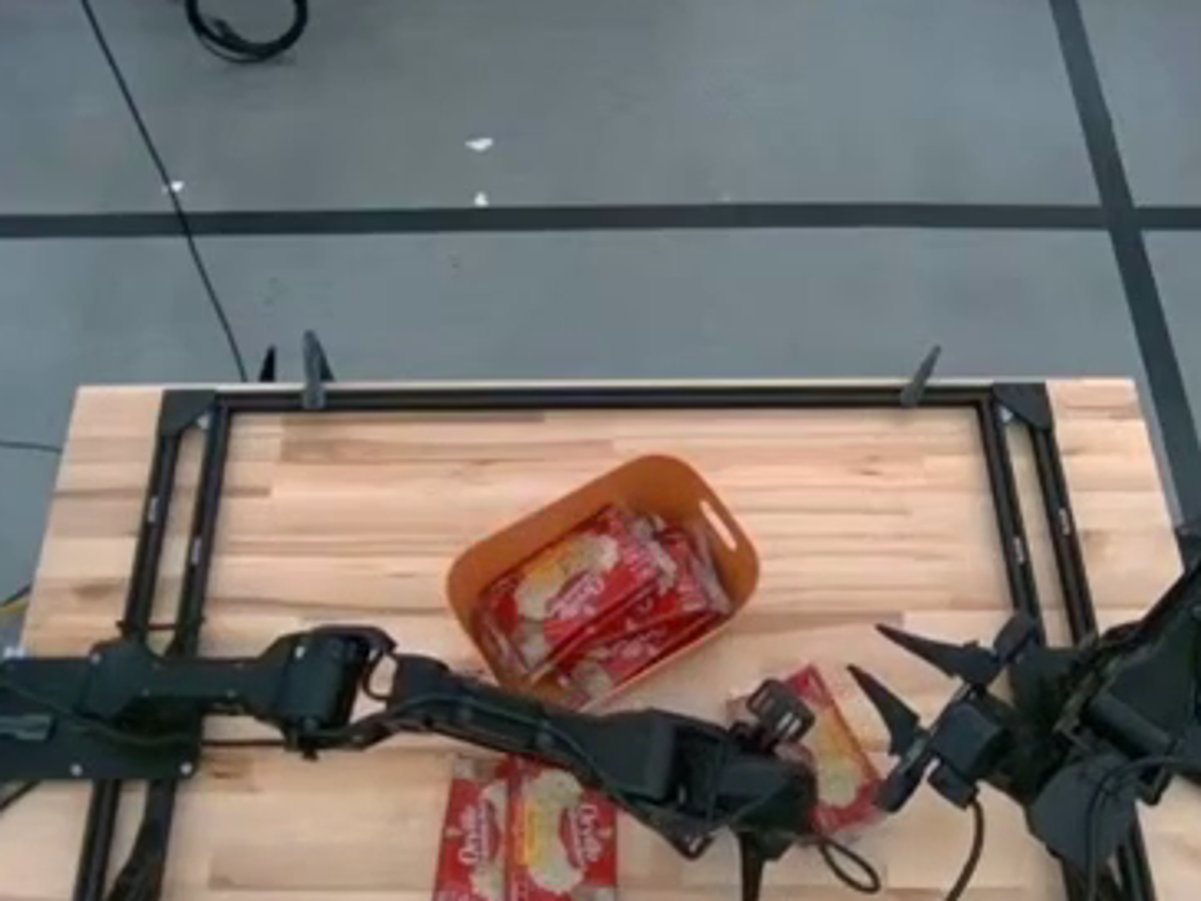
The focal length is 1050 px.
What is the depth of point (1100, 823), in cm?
68.4
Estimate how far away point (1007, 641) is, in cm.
76.6
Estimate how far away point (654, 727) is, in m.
0.791
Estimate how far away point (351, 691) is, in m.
0.780
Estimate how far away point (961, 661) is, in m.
0.783
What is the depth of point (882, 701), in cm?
82.1
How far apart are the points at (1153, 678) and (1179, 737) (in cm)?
4.4
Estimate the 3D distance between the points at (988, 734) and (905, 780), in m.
0.094
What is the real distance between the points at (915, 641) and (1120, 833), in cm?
19.7
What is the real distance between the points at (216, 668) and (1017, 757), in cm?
61.8
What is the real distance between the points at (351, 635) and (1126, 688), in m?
0.563
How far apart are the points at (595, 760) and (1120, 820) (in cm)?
35.3
